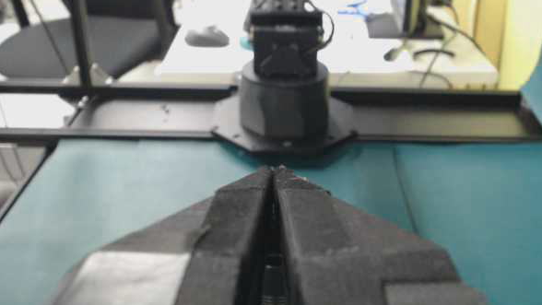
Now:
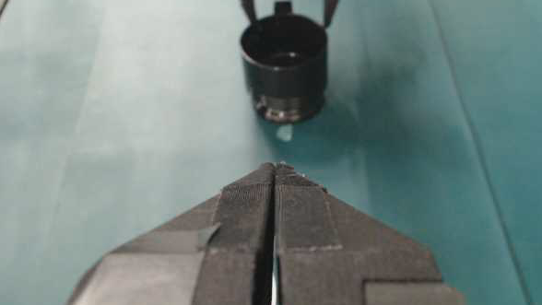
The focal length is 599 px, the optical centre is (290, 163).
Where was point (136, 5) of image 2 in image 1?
[144, 200]
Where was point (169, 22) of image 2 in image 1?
hidden
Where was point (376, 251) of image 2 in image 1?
on the gripper
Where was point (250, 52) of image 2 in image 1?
hidden
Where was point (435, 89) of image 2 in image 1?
hidden
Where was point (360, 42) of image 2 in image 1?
hidden
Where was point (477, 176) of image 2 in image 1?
out of view
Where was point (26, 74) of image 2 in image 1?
[32, 255]
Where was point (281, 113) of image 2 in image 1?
out of view
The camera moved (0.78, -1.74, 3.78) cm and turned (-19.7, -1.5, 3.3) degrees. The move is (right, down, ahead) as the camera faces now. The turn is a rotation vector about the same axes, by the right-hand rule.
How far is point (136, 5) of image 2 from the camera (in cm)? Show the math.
Match in image 1: (144, 200)
Lens distortion: small
Without the rotation = (144, 200) rotated by (19.7, 1.5, -3.3) degrees = (152, -2)
Disparity in x = 152 - 136 = 16 px
Pixels from centre = 152 - 290 = -138 px
Depth = (focal length * move right - pixels from centre * move ahead) / disparity = (599 * 0.78 - (-138) * 3.78) / 16 = (467.22 - (-521.64)) / 16 = 988.86 / 16 = 61.8 cm
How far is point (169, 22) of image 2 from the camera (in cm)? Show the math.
Match in image 1: hidden, so can't triangulate
Estimated depth: about 60.9 cm
